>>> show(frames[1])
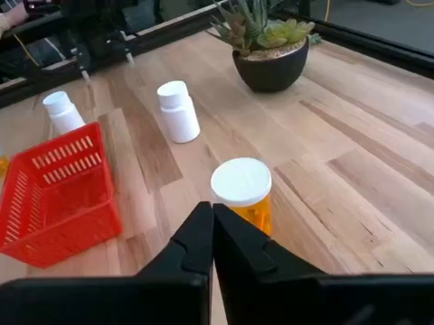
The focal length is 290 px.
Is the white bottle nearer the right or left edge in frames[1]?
Left.
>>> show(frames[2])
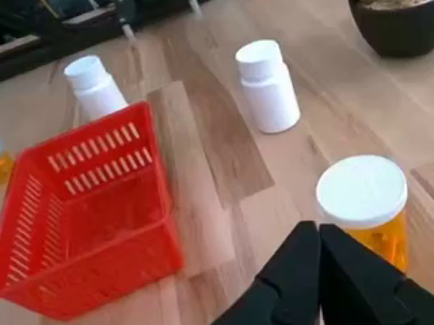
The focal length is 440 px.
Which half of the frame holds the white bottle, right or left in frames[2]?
Left.
